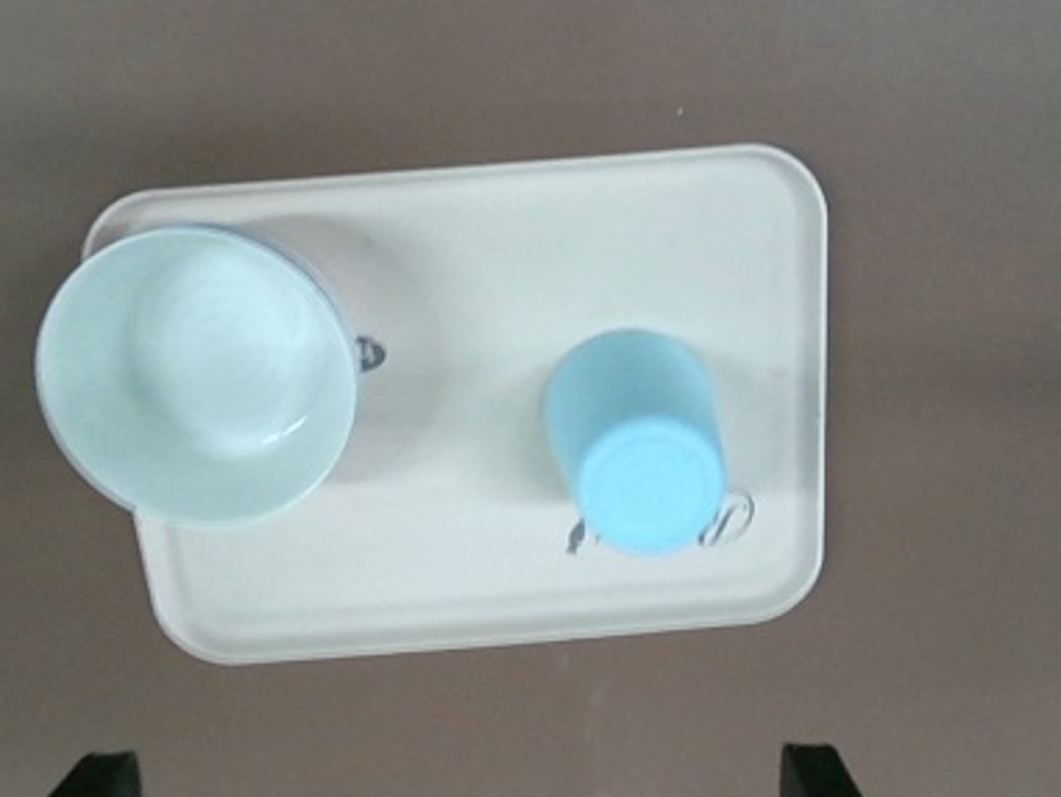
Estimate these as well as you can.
Prompt: Judging by the image, how wide do you think the white bowl seen at (x=196, y=355) is (millimetres)? No need to be exact.
Response: approximately 119 millimeters

Prompt: will need to grip the light blue cup seen at (x=627, y=397), how wide is it
Give it in millimetres. No need to be exact.
Response: approximately 61 millimeters

Prompt: Looking at this photo, what's the depth of the light blue cup seen at (x=627, y=397) (millimetres)? No need to be exact.
Response: approximately 410 millimeters

Prompt: what depth is the white bowl seen at (x=196, y=355) at
Give it in millimetres. No need to be exact.
Response: approximately 447 millimeters

